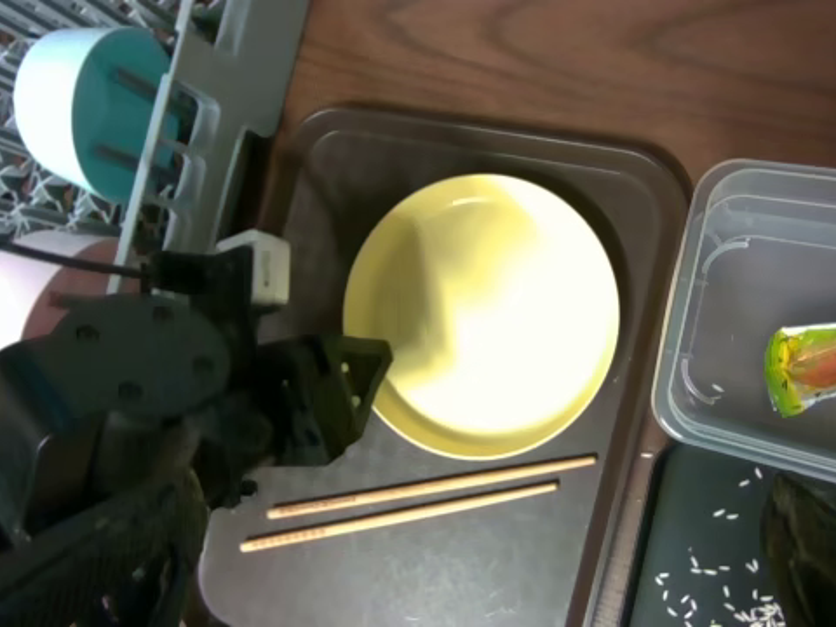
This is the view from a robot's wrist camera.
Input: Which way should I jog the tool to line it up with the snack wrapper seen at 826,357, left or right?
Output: right
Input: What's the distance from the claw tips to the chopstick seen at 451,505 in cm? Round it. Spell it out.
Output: thirty centimetres
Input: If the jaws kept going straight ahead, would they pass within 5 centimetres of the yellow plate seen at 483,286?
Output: no
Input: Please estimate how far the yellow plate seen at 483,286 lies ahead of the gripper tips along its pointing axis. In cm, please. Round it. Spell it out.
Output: twenty-nine centimetres
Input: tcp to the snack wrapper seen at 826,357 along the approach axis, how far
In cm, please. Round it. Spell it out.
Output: twenty centimetres
